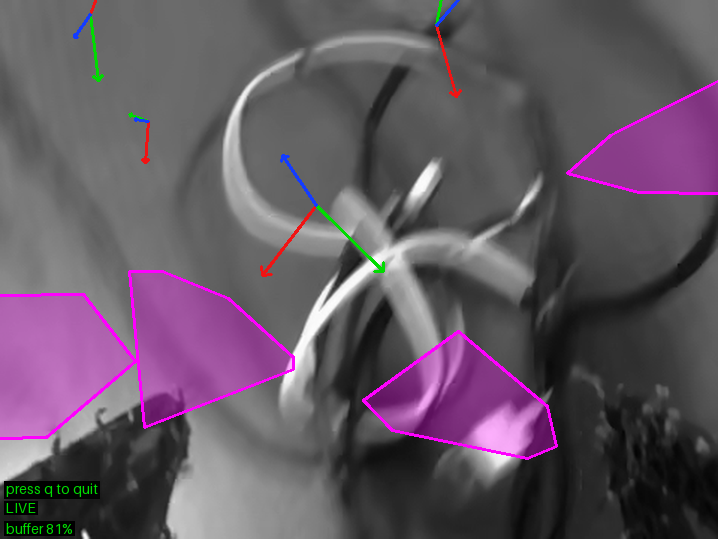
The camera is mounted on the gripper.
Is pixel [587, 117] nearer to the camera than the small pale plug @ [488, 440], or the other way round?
the small pale plug @ [488, 440]
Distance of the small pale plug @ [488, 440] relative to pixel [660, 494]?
10.8 centimeters
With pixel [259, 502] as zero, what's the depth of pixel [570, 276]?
3.5 centimeters
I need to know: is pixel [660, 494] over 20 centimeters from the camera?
no
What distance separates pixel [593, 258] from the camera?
21.1 centimeters
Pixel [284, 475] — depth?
17.6 centimeters
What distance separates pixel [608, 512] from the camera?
17.9 centimeters
